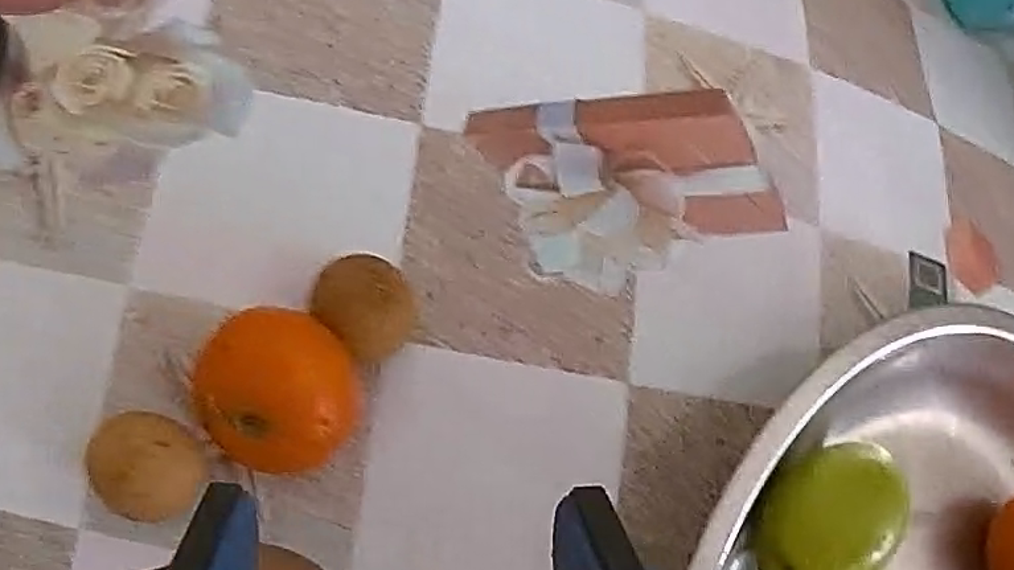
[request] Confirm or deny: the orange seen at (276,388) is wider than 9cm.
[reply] no
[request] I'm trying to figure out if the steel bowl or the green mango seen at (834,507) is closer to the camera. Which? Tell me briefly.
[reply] The green mango is in front.
